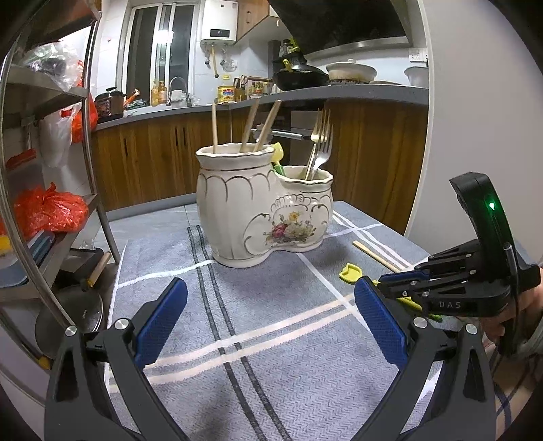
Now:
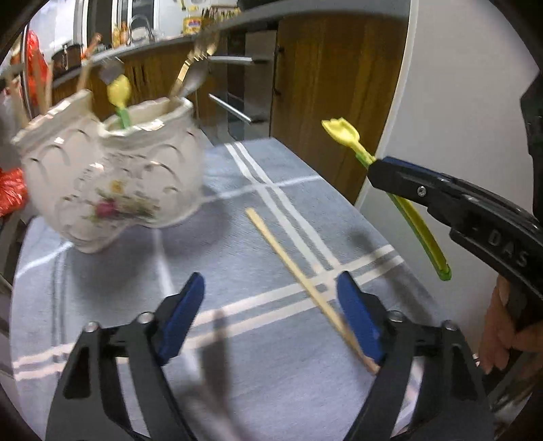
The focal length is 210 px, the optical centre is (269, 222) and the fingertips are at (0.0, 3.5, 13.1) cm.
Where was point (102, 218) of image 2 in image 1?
[272, 238]
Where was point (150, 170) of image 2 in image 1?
[319, 208]
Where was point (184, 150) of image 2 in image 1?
[331, 200]
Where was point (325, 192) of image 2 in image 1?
[389, 232]
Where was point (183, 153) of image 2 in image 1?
[331, 201]
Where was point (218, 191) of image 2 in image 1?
[329, 232]
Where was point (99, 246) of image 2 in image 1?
[258, 261]
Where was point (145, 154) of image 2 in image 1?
[316, 197]
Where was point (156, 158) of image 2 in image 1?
[321, 201]
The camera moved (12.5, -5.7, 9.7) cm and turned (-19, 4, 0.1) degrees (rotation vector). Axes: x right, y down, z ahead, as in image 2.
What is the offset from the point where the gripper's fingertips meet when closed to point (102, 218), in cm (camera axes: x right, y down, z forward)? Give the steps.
Match in image 1: (272, 238)
Lens distortion: too large to triangulate
Estimated depth ≈ 13.3 cm
Right of the camera ≈ -13.8 cm
Down from the camera ≈ -0.3 cm
Offset = (right, down, depth) - fingertips = (-13.8, -0.3, 13.3) - (0.0, 3.5, 13.1) = (-13.8, -3.8, 0.2) cm
Between the fingers? no
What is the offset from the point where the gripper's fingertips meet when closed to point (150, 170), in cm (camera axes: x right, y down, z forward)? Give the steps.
Match in image 1: (319, 208)
Lens distortion: too large to triangulate
Estimated depth ≈ 12.6 cm
Right of the camera ≈ -8.2 cm
Down from the camera ≈ -3.6 cm
Offset = (right, down, depth) - fingertips = (-8.2, -3.6, 12.6) - (0.0, 3.5, 13.1) = (-8.2, -7.1, -0.5) cm
Between the fingers? no
